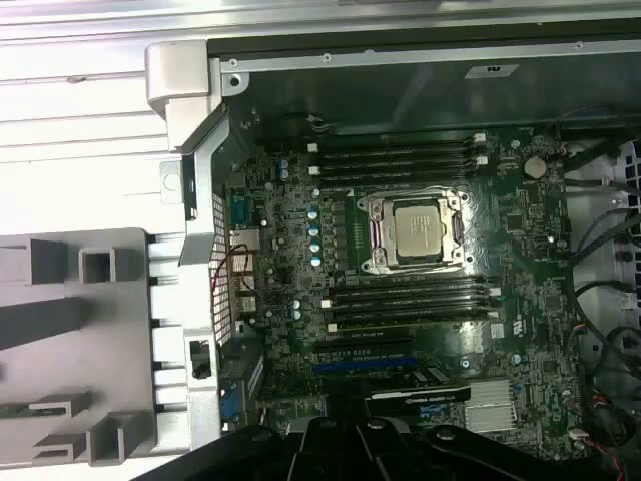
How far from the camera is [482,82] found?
258 mm

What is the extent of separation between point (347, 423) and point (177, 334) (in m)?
0.292

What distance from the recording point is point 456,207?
0.357 metres

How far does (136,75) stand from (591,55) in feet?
1.213

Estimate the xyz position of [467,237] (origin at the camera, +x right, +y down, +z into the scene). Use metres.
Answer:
(0.134, -0.008, 0.359)

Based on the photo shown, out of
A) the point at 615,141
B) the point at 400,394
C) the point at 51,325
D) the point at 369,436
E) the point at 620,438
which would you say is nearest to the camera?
the point at 369,436

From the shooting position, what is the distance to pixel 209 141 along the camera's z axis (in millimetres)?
224

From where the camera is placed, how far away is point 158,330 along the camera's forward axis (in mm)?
370

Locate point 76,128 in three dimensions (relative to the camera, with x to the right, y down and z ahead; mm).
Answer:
(-232, -113, 377)

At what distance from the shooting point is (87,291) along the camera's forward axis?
0.364 metres

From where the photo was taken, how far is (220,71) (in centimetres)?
21.1

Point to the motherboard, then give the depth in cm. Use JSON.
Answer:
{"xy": [541, 251], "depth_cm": 36.1}

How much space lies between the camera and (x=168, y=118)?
0.212m

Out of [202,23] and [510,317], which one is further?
[202,23]

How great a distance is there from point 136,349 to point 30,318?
0.306 feet

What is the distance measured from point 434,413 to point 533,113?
10.82 inches

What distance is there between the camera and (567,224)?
0.359 m

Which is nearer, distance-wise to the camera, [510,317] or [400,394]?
[400,394]

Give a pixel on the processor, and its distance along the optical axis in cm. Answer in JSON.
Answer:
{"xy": [419, 229], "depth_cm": 35.3}
